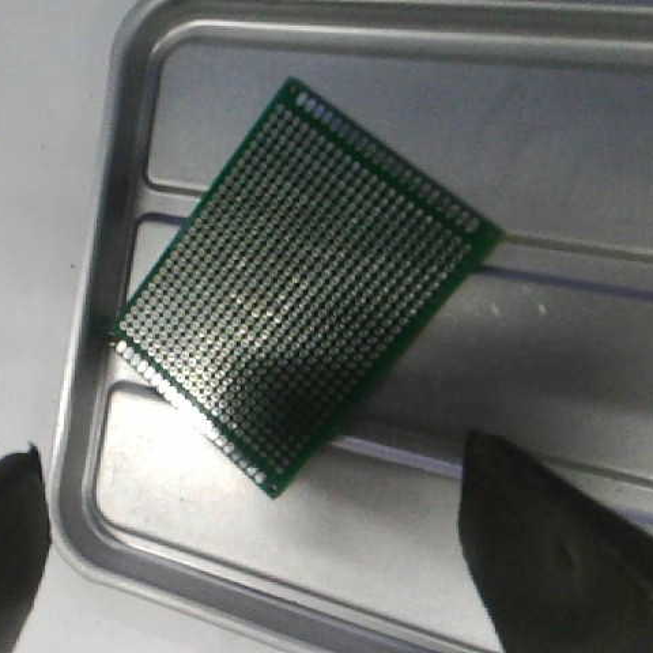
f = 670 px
Prompt: What vertical correction in the tool frame aligns the tool tip with the tray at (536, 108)?
Response: 61 mm up.

